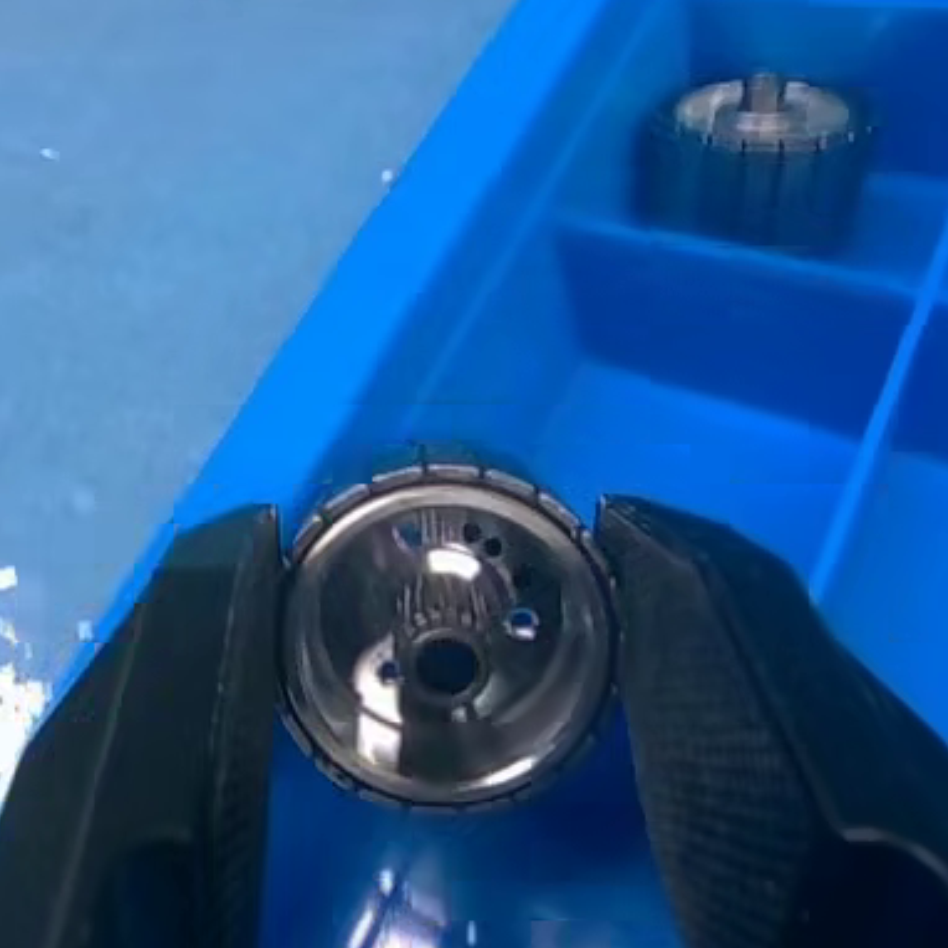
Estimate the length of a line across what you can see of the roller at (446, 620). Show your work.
Real size ≈ 3.3 cm
Endpoints: (446, 465), (446, 807)
Size in pixels = 807 - 465 = 342 px
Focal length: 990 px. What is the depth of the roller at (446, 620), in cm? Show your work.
Distance = focal length * real size / size in pixels = 990 * 3.3 / 342 = 9.6 cm
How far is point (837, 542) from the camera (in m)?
0.120
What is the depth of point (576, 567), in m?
0.094
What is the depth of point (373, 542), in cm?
9.7
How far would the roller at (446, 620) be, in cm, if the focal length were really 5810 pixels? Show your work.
Distance = focal length * real size / size in pixels = 5810 * 3.3 / 342 = 56.1 cm
